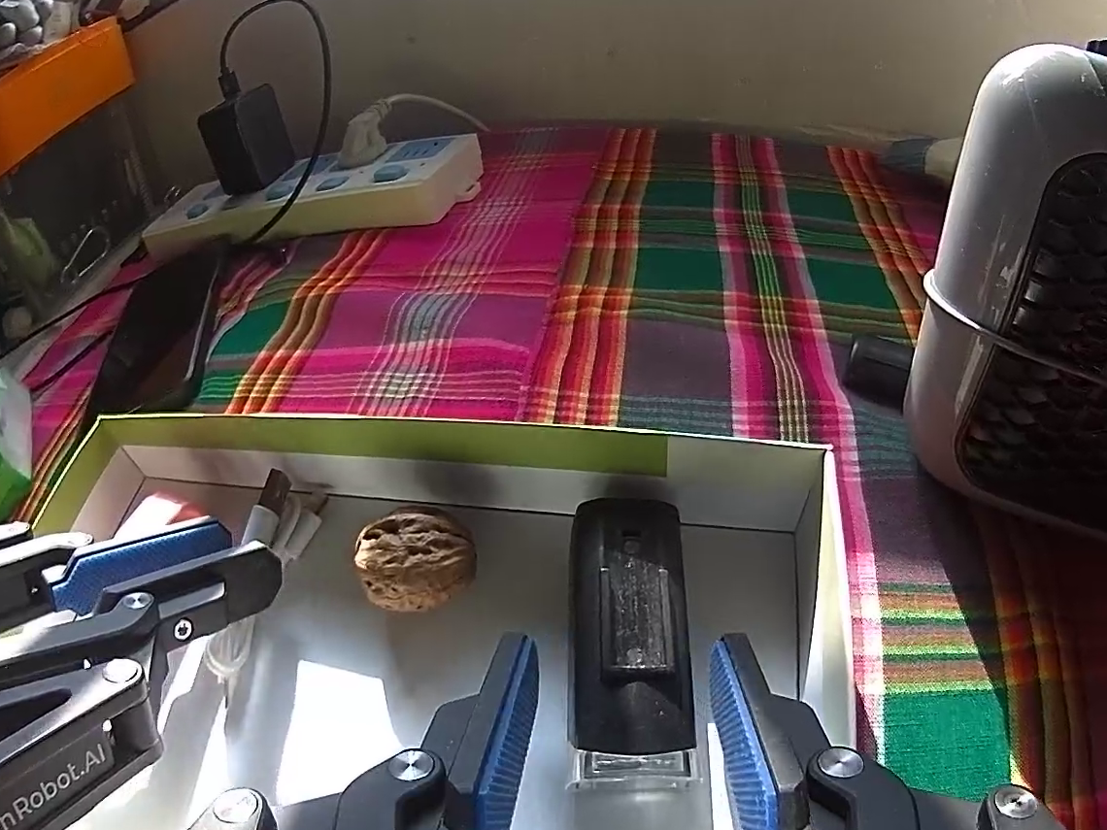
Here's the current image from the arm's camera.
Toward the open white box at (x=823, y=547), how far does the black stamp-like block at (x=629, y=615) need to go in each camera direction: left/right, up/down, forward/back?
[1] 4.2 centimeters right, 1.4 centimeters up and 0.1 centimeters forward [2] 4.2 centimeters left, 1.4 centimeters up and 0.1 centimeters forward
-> [1] 4.2 centimeters right, 1.4 centimeters up and 0.1 centimeters forward
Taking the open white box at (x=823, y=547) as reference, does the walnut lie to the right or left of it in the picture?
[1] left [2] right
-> [1] left
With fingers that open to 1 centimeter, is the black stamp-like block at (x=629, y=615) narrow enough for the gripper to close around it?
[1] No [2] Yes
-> [1] No
